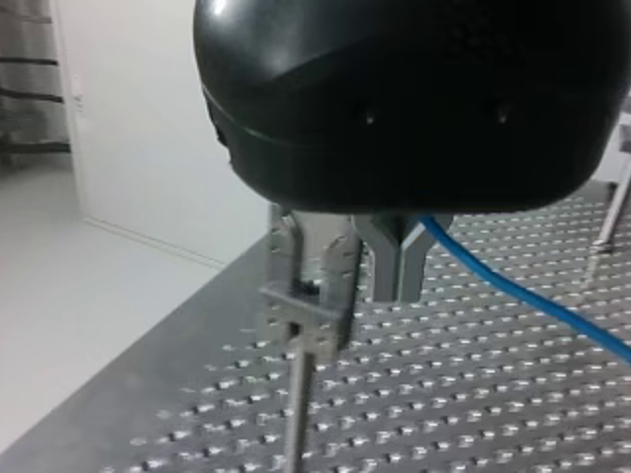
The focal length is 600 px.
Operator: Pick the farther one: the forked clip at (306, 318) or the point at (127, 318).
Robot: point at (127, 318)
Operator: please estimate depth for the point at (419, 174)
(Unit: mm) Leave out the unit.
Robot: 88
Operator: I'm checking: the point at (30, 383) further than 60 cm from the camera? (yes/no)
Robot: Yes.
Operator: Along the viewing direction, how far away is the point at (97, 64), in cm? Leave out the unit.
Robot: 149.1
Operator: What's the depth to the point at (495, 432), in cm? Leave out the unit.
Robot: 31.9
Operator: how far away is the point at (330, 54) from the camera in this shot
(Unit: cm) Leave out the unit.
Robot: 7.6
